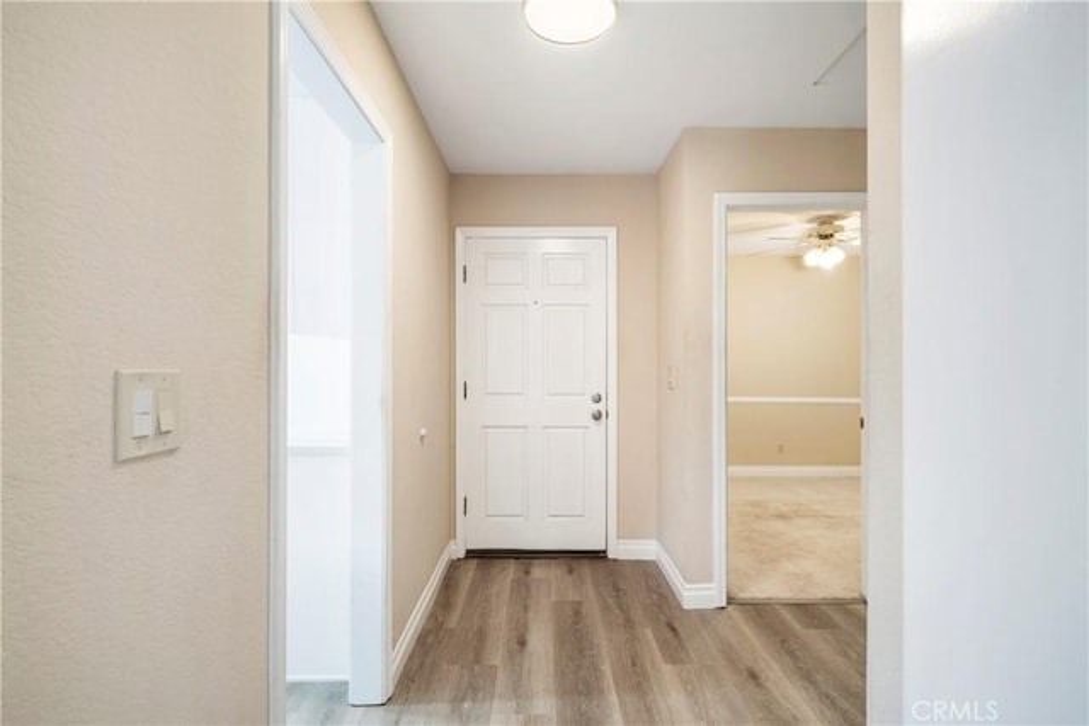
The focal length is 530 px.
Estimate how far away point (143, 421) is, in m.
0.763
